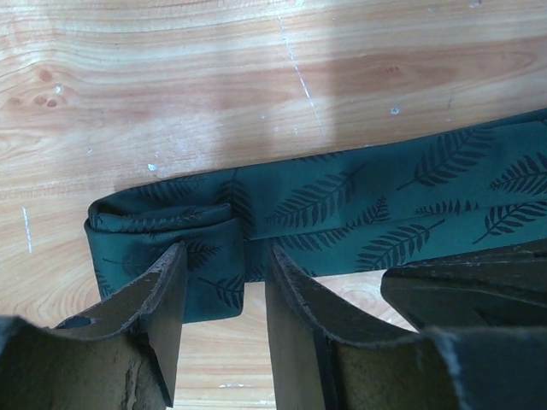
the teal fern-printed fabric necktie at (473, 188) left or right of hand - right
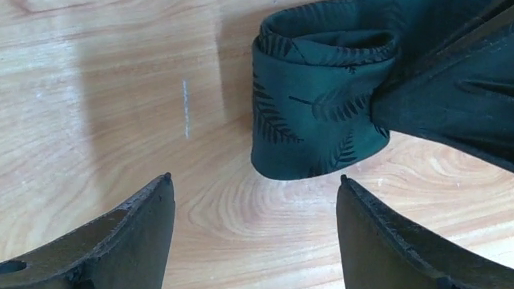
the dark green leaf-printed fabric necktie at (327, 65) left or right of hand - right
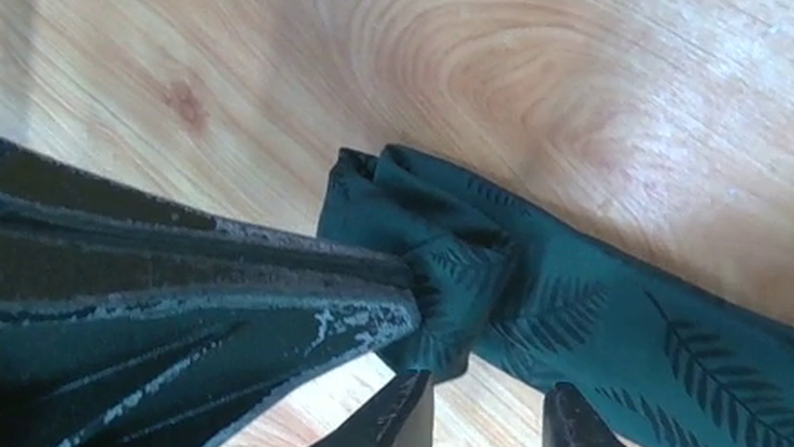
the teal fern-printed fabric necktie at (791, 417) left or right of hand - right
